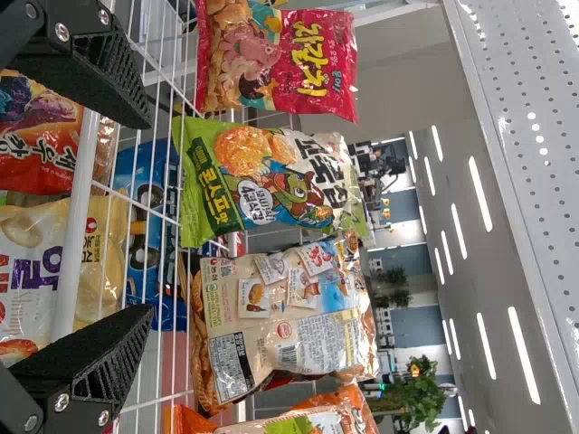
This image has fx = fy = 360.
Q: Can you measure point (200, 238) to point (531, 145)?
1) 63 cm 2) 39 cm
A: 2)
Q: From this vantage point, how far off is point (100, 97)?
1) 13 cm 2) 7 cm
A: 1)
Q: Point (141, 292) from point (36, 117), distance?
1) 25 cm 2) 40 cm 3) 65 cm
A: 1)
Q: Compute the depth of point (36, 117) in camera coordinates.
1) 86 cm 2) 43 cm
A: 2)
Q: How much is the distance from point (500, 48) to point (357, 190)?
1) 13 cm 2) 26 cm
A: 2)
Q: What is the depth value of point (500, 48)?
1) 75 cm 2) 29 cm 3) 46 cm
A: 3)
